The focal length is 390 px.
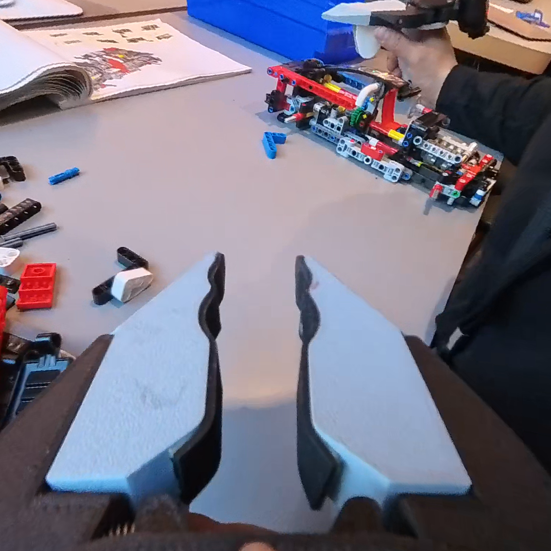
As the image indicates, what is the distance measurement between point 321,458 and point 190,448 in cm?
2.4

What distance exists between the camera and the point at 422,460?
0.217ft

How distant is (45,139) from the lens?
32.7 centimetres

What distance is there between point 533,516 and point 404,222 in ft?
1.00

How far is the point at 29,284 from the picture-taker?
21.0 centimetres

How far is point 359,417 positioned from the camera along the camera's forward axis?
0.07 m

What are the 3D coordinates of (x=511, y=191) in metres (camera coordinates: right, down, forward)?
(0.131, -0.045, 0.226)

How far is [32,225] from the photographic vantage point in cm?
25.1

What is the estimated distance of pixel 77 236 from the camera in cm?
25.1

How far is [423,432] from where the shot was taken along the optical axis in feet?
0.23

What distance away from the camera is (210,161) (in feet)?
1.16

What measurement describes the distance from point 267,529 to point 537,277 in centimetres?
16.9

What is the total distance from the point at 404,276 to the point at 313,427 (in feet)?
0.77

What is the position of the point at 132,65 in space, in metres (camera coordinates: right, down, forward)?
(-0.168, -0.242, 0.466)

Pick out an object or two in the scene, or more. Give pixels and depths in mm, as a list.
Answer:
- half-built lego model [376,126]: 421 mm
